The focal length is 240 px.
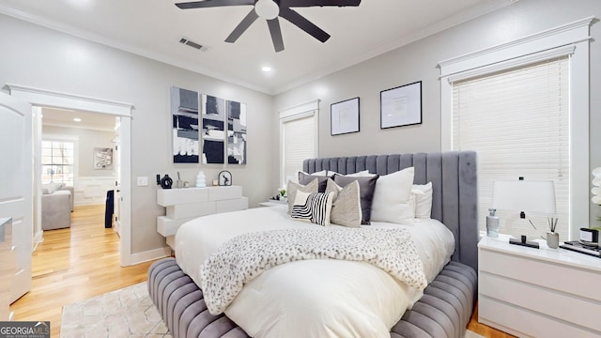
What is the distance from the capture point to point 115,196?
4.28m

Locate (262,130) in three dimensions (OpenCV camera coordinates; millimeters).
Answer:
(-759, -778, 4711)

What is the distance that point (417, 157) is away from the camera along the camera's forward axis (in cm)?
265

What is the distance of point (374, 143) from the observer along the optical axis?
3219 mm

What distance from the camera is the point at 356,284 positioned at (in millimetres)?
1036

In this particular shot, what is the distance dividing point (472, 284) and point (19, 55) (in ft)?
16.0

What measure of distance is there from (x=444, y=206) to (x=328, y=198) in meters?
1.26

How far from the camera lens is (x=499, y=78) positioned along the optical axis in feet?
7.63

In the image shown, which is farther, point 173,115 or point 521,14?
point 173,115

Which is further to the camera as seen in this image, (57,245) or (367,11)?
(57,245)

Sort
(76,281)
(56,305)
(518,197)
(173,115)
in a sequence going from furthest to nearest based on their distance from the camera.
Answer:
1. (173,115)
2. (76,281)
3. (56,305)
4. (518,197)

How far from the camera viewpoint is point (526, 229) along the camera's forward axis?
213 cm

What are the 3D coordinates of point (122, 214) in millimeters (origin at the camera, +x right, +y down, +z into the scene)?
(-2355, 603, 3123)

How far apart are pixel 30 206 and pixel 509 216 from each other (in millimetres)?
4807

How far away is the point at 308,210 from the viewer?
218cm

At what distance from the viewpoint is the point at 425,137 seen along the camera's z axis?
2.73 meters

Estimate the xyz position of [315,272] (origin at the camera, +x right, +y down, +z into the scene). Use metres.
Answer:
(0.07, 0.46, 1.06)

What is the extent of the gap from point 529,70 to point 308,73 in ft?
9.13

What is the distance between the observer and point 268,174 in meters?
4.80

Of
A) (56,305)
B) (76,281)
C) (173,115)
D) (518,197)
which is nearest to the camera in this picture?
(518,197)

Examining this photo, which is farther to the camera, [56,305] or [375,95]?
[375,95]

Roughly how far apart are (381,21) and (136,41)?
120 inches

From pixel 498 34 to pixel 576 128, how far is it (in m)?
1.09
